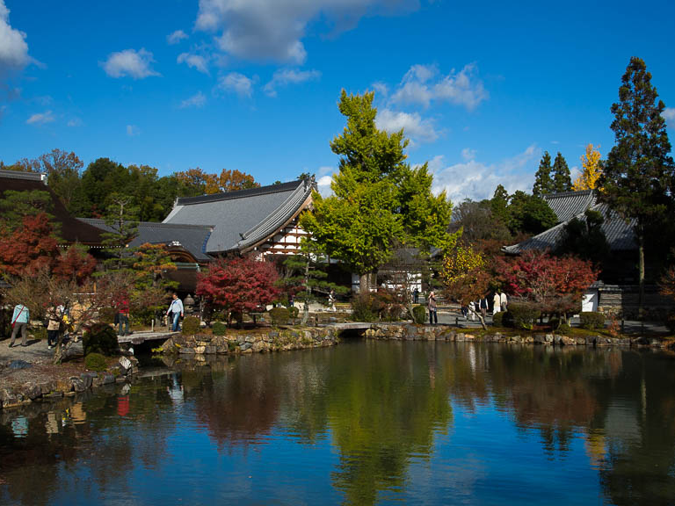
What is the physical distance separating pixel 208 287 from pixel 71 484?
12.9 metres

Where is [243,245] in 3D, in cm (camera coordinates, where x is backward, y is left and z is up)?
(-2926, 419, 34)

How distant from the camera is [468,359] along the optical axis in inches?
742

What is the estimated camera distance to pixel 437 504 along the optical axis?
7.33m

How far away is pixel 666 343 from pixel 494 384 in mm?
8622

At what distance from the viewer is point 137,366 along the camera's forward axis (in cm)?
1633

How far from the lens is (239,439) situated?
1017 centimetres

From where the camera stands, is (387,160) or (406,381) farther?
(387,160)

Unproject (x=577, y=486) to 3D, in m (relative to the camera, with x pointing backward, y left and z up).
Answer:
(-7.88, -2.97, -2.88)

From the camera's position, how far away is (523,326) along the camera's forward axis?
2337 cm

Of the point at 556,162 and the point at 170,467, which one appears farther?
the point at 556,162

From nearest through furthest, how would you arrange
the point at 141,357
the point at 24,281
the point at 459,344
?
the point at 24,281 → the point at 141,357 → the point at 459,344

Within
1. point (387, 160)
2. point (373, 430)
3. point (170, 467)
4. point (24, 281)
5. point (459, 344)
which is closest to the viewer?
point (170, 467)

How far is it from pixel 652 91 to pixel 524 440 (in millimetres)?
20064

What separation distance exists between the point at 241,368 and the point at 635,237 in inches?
776

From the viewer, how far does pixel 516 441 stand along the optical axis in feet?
32.8

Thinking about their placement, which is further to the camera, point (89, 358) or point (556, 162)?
point (556, 162)

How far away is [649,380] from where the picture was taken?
591 inches

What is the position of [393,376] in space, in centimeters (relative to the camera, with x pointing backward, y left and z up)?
(-1597, -139, -304)

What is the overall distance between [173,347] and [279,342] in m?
3.34

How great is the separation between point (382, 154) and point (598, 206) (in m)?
14.5

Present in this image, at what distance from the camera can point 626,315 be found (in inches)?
1029

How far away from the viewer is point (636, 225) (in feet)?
84.7
